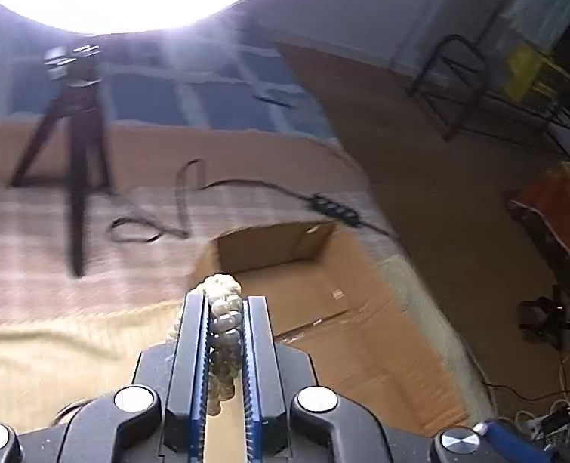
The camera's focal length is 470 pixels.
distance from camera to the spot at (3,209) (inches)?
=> 15.4 inches
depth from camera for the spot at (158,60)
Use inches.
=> 28.5 inches
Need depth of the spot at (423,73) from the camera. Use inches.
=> 76.4 inches
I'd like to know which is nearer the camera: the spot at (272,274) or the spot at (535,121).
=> The spot at (272,274)
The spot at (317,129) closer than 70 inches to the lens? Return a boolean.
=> True
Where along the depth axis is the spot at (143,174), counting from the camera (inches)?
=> 20.1 inches
